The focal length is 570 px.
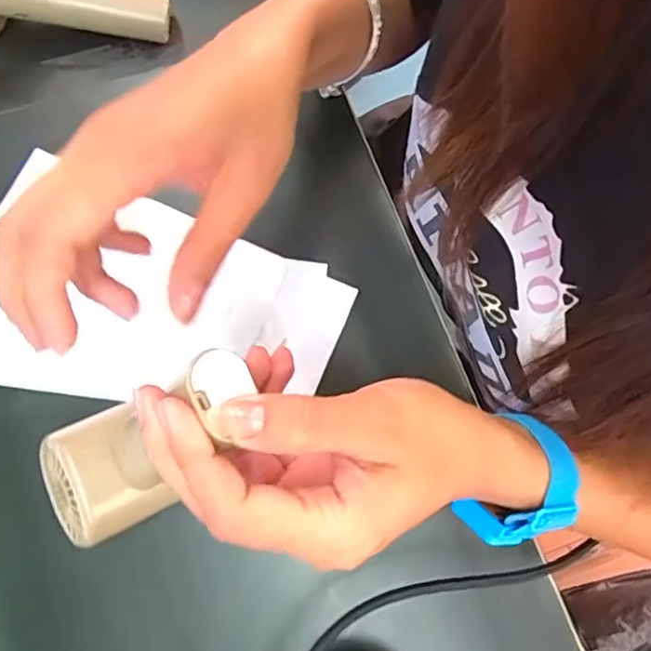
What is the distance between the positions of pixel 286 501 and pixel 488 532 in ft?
0.385

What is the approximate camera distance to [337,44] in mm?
272

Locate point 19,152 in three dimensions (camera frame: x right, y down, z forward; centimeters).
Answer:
(-19.7, -11.2, 36.7)

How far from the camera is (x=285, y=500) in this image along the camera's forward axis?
0.628 ft

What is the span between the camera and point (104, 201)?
0.621 ft

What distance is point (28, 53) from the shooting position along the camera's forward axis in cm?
37.0

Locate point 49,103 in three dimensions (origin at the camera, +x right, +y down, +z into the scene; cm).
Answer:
(-17.9, -14.5, 36.6)

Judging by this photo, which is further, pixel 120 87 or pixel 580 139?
pixel 120 87

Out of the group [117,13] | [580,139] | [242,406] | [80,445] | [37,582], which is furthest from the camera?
[117,13]

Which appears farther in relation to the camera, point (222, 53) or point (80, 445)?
point (80, 445)

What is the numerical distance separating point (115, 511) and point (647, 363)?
24.5 centimetres

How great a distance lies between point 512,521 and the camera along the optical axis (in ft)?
0.857

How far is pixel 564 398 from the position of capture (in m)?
0.262

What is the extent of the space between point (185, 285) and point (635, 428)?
191 mm

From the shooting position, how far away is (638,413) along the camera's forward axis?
0.762 ft

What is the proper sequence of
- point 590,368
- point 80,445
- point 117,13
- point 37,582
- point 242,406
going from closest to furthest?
point 242,406
point 590,368
point 80,445
point 37,582
point 117,13

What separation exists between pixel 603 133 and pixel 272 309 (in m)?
0.210

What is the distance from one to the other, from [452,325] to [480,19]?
0.213 meters

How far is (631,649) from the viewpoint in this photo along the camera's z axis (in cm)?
46.0

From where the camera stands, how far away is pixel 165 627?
33.2 centimetres

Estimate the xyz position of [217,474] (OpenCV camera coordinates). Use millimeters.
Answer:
(-34, 47, 189)

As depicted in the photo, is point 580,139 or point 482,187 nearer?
point 580,139

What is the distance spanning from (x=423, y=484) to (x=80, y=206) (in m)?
0.150
